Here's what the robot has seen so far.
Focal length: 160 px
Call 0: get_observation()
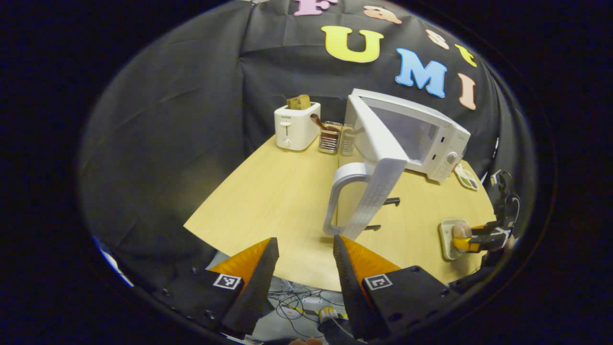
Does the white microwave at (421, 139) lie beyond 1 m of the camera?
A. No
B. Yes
A
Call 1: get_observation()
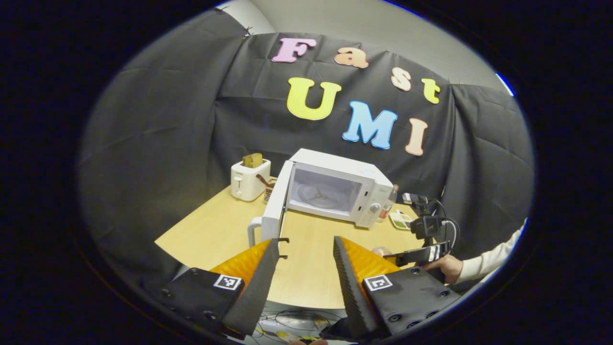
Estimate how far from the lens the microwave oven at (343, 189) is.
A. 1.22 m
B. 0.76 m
B
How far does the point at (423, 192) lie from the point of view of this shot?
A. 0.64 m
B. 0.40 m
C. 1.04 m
C
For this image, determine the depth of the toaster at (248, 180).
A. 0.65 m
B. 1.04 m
A
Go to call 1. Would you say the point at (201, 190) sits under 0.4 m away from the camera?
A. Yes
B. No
B
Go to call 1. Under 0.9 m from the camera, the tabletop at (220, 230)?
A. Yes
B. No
A
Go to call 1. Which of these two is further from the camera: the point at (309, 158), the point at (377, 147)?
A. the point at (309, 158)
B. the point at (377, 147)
B
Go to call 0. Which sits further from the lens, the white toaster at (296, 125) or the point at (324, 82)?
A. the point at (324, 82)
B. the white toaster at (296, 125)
A
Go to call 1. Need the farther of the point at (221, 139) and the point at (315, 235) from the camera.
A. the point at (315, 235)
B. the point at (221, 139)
B
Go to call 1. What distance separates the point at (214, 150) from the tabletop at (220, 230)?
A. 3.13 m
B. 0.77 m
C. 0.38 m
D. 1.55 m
B
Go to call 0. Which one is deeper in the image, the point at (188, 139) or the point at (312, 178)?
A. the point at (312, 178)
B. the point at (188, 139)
B
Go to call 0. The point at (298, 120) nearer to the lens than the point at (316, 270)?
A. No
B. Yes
A
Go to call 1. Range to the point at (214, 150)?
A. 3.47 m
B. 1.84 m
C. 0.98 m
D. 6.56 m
C
